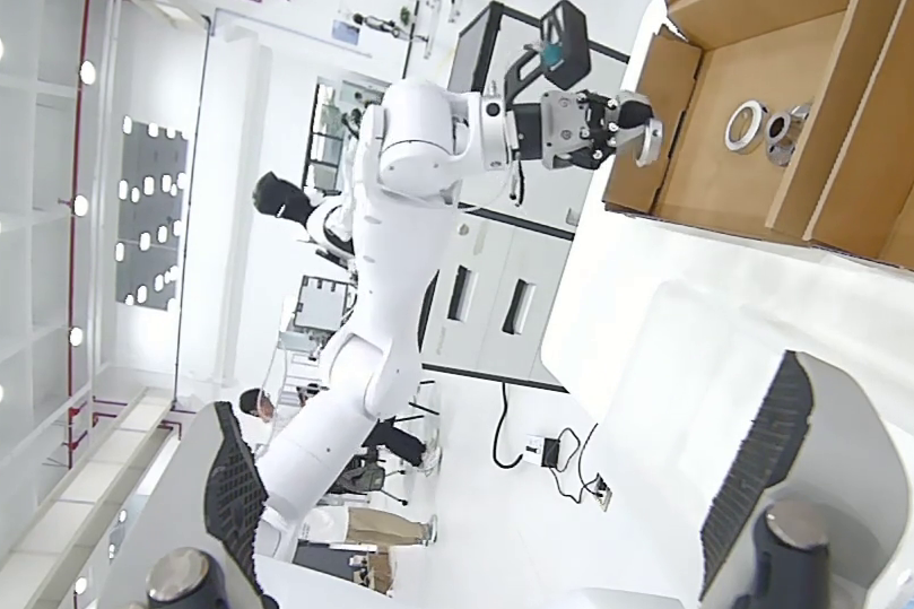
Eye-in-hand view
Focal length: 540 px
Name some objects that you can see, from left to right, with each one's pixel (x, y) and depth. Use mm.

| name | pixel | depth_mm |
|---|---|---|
| silver bolt | [180, 572] | 75 |
| silver metal ring | [755, 112] | 523 |
| silver metal ring | [780, 127] | 483 |
| silver bolt | [795, 523] | 74 |

